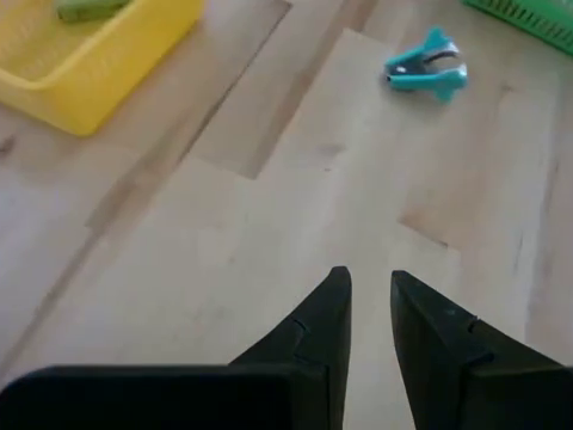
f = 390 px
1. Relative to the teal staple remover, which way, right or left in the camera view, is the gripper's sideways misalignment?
left
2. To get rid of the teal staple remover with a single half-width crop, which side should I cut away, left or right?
right
